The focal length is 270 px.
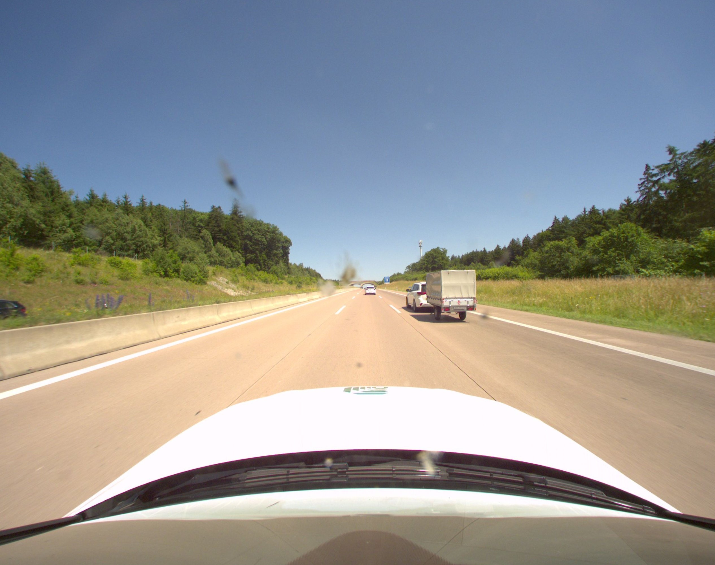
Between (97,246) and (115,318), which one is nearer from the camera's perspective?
(115,318)

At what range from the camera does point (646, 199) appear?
5286cm

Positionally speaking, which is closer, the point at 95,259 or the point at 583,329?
the point at 583,329

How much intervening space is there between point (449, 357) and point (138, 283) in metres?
49.7

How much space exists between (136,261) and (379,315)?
59.5 m

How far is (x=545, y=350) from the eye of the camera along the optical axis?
5.94 metres

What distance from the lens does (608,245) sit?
121 ft

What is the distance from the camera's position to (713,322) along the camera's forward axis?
8.74m

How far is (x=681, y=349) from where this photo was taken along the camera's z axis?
5850mm

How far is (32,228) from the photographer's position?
39500mm

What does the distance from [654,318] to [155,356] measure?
53.4 feet

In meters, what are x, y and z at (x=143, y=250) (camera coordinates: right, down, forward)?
(-45.40, -6.64, 59.10)

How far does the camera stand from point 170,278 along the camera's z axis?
164 feet

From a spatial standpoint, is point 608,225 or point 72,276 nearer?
point 72,276

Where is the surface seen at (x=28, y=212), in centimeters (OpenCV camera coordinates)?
(-4518, -946, 3839)

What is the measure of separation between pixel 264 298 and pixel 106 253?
5335 centimetres

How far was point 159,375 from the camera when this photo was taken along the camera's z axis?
4876mm

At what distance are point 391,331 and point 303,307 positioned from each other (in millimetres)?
11748

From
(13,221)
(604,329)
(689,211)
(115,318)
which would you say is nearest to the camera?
(115,318)

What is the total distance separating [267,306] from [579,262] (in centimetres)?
5379

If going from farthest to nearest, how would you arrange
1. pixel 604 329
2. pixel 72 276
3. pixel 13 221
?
pixel 13 221, pixel 72 276, pixel 604 329

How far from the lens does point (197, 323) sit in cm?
1036

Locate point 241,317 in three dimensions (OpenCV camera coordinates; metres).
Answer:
(-5.70, 1.72, 13.61)
